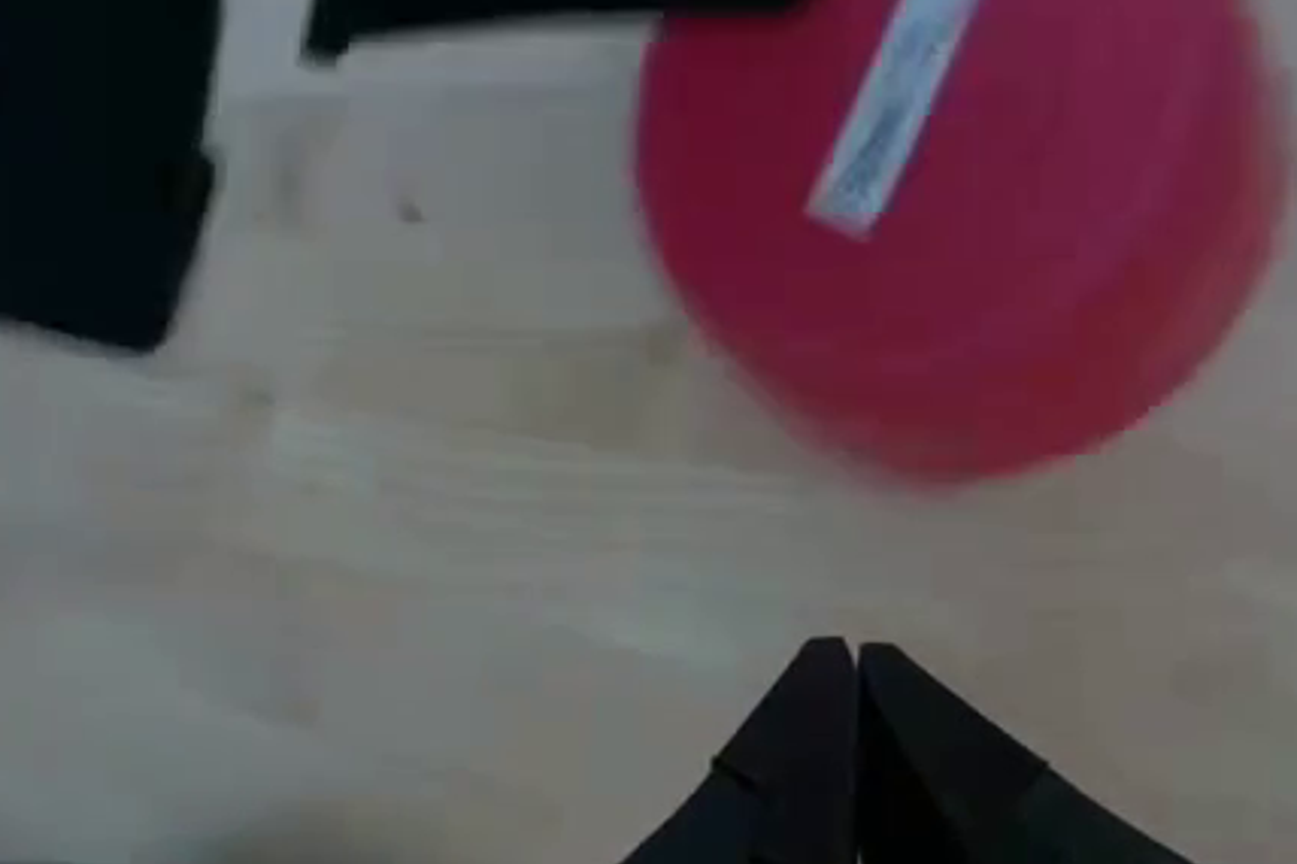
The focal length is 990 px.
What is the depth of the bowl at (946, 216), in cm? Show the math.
Real size: about 7.7 cm
Edge pixels: (960, 34), (960, 477)
Apparent size = 477 - 34 = 443 px
Distance = focal length * real size / apparent size = 990 * 7.7 / 443 = 17.2 cm
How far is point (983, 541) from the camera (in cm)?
19.0
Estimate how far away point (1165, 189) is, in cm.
15.3
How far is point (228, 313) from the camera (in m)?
0.282
